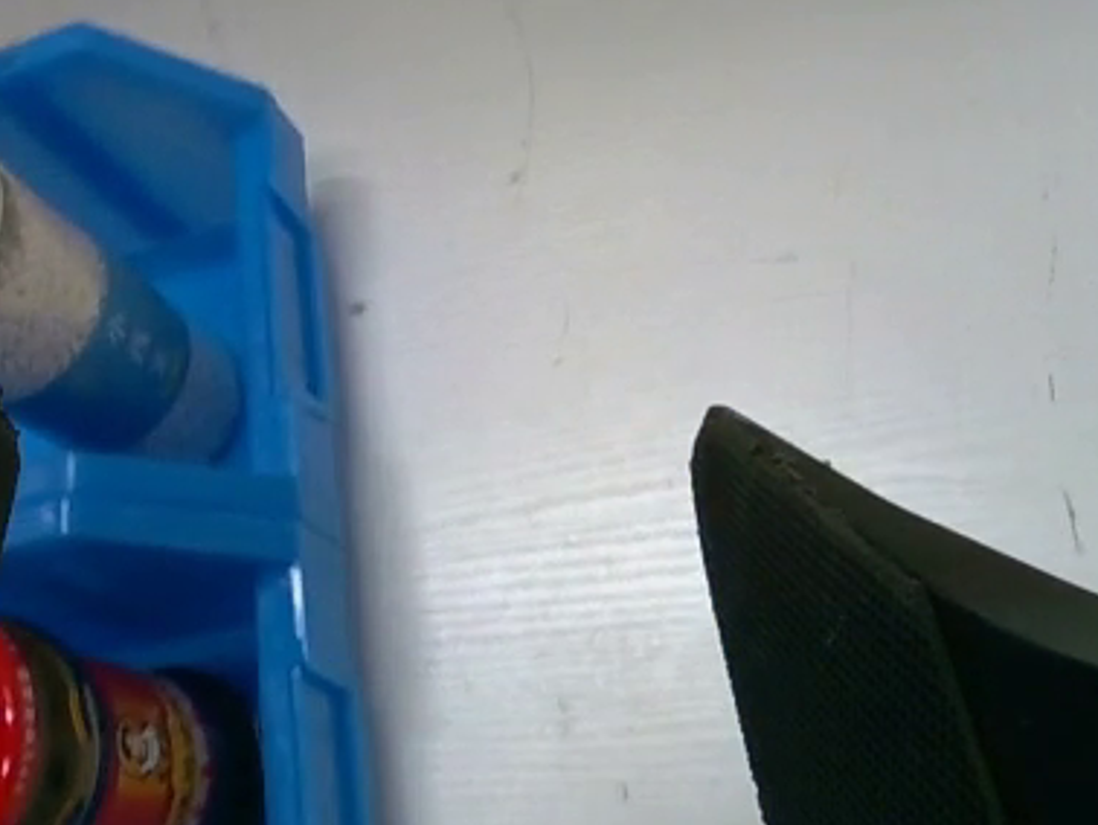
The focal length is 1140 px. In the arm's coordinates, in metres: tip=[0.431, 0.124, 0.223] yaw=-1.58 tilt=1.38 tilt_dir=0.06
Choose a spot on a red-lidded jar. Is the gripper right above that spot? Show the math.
Red-lidded jar: at (85, 777)
Going straight down, the gripper lands at: (634, 686)
Gap right in the picture ~ -0.106 m
Gap up in the picture ~ -0.030 m
Picture right, in the arm's axes = (cos(yaw), sin(yaw)) = (cos(-1.58), sin(-1.58)) = (-0.009, -1.000)
Picture up, in the arm's axes = (-sin(yaw), cos(yaw)) = (1.000, -0.009)
Move = gap right * picture right + gap up * picture up = -0.106 * (-0.009, -1.000) + (-0.030) * (1.000, -0.009) = (-0.029, 0.106) m
Goal = tip + move = (0.431, 0.124) + (-0.029, 0.106) = (0.402, 0.230) m
Distance to move = sqrt((-0.029)**2 + 0.106**2) = 0.110 m
Lined up (within 0.02 m)? 0.110 >= 0.02, so no
